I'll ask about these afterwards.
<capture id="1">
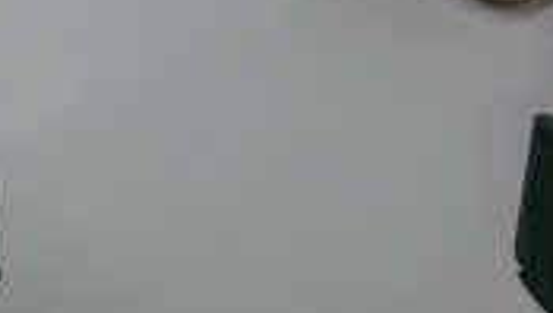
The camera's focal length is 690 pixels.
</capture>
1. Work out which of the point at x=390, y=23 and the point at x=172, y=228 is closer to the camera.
The point at x=172, y=228
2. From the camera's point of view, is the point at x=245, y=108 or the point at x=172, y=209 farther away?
The point at x=245, y=108
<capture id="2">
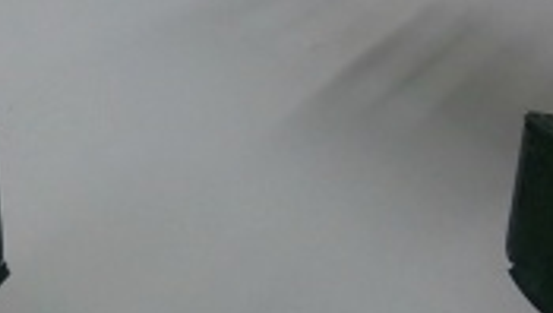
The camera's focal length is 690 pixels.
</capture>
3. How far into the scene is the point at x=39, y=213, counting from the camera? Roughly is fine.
261mm
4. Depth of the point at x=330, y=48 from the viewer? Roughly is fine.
343mm
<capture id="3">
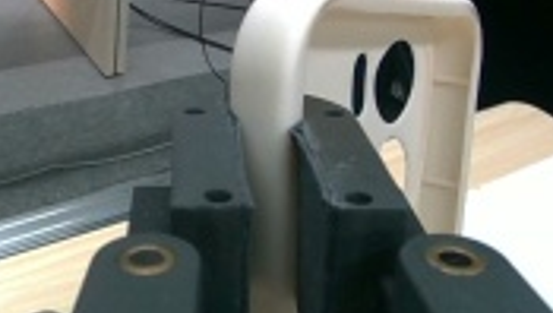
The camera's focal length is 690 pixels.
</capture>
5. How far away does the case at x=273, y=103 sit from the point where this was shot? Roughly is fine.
101mm
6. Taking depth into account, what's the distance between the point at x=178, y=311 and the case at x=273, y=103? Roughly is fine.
44mm
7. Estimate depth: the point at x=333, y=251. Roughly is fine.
81mm
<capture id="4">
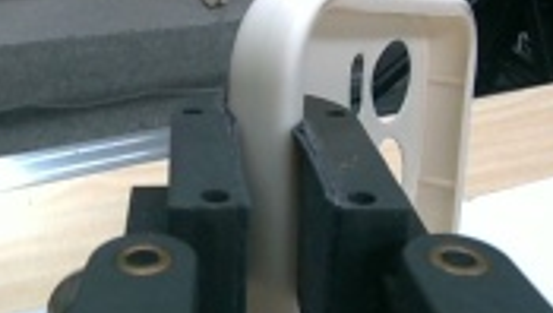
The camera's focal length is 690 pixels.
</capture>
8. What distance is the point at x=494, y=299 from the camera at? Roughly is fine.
68mm
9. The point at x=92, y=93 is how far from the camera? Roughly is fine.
1460mm
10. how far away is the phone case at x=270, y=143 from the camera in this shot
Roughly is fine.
100mm
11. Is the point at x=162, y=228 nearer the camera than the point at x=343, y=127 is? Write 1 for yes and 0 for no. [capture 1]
1
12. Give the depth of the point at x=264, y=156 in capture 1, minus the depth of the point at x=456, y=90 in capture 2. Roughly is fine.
-51mm
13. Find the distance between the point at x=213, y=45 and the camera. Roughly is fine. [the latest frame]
1677mm
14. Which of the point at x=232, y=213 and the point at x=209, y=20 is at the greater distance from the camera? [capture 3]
The point at x=209, y=20
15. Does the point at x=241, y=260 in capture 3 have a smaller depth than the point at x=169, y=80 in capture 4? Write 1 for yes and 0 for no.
1
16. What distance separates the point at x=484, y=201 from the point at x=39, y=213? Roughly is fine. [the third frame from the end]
174mm
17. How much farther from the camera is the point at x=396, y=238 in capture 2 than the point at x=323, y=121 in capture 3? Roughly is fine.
163mm
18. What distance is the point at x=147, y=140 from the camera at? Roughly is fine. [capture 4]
1381mm
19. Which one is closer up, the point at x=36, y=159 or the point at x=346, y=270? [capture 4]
The point at x=346, y=270
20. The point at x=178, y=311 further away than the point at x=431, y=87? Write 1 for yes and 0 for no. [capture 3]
0
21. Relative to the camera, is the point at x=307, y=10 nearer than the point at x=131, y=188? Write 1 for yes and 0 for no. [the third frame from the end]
0
